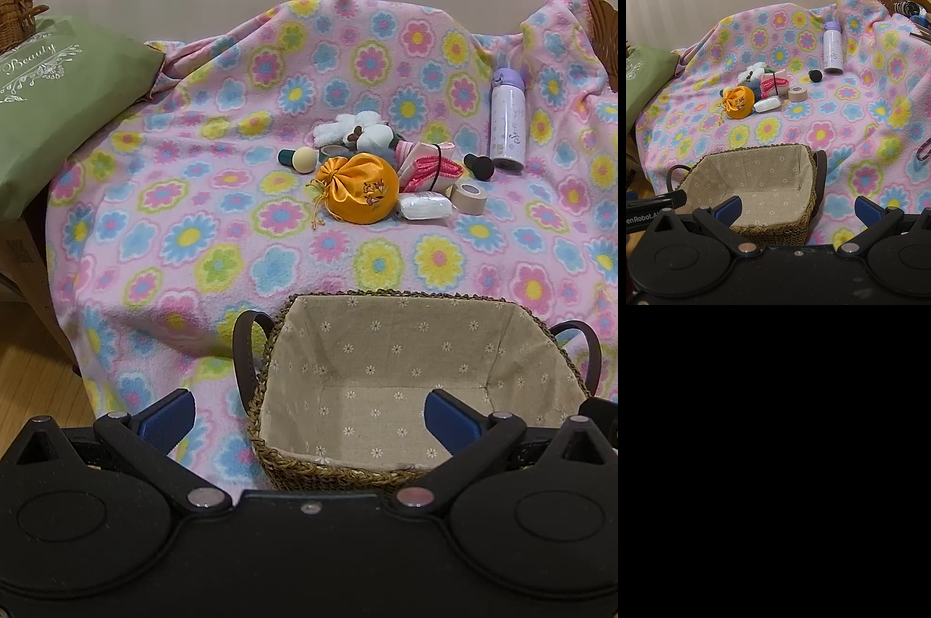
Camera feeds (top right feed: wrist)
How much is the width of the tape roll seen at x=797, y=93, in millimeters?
approx. 47mm
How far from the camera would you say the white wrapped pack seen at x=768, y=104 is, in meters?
approx. 0.385m
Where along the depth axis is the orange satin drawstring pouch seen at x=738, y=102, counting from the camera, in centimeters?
approx. 37.7cm
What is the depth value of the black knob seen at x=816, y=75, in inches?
approx. 19.0in
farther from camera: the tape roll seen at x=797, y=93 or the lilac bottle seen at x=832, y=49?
the lilac bottle
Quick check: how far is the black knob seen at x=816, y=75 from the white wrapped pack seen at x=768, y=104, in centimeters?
approx. 19.8cm
